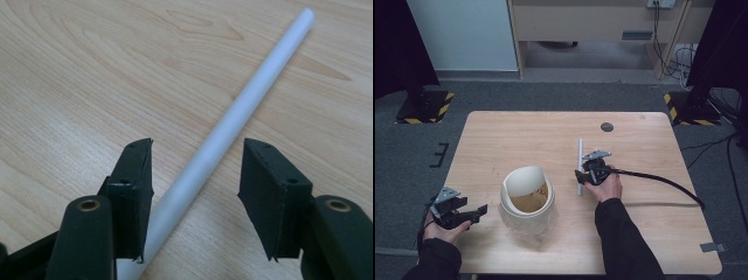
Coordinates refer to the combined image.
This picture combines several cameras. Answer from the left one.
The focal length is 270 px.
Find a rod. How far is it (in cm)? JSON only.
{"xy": [247, 100], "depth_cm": 14.9}
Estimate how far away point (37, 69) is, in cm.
17.1
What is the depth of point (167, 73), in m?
0.17
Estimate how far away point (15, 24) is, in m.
0.19
